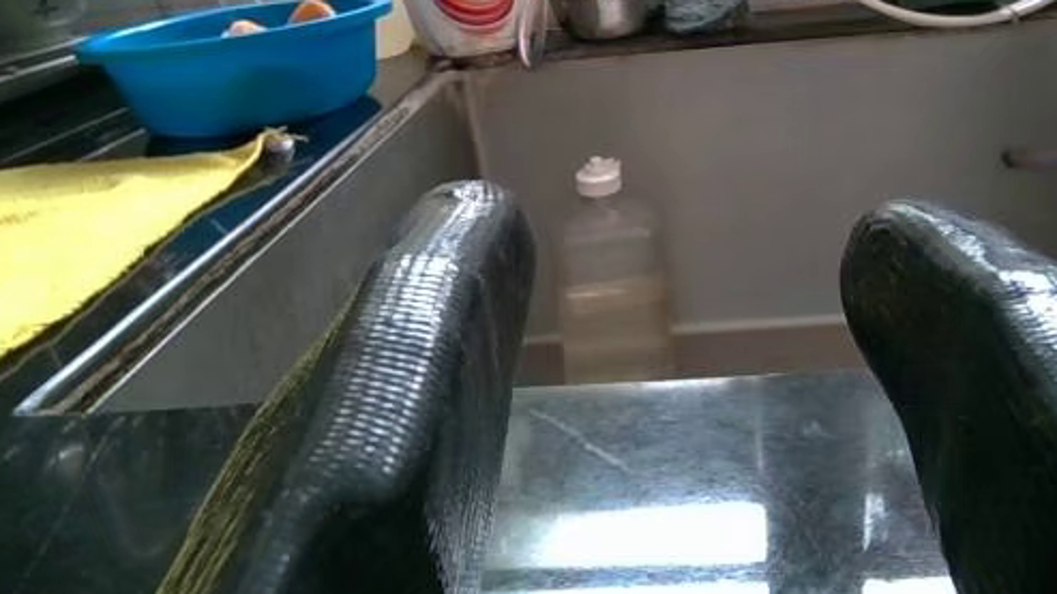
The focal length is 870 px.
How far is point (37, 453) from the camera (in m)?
0.192
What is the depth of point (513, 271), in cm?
9.5
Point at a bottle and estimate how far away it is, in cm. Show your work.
Location: (616, 303)
Opposite edges: (560, 273), (660, 265)
Apparent size = sqrt((660 - 560)^2 + (273 - 265)^2) = 100 px
Physical size: about 6.6 cm
Distance = focal length * physical size / apparent size = 870 * 6.6 / 100 = 57.4 cm
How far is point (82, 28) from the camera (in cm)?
58.3
